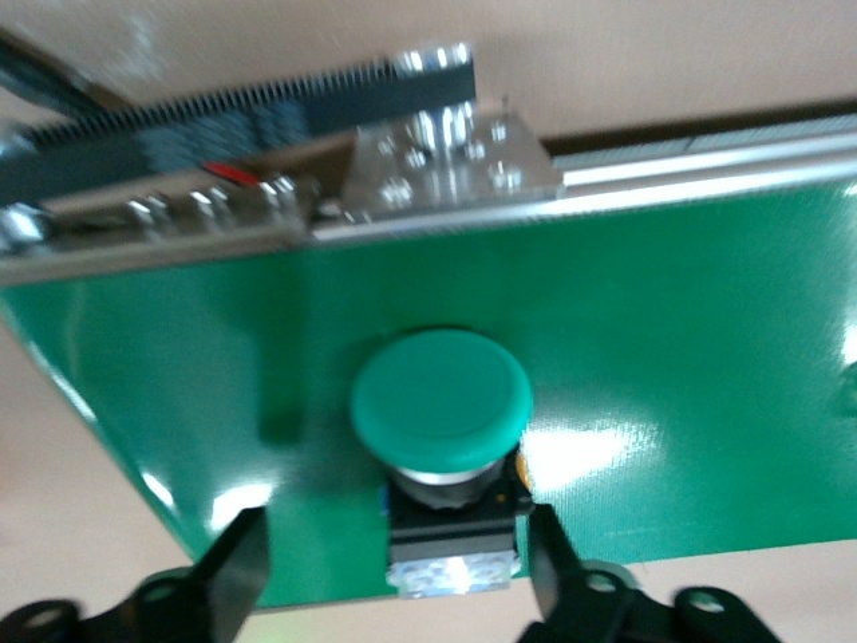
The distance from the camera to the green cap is 5 in.
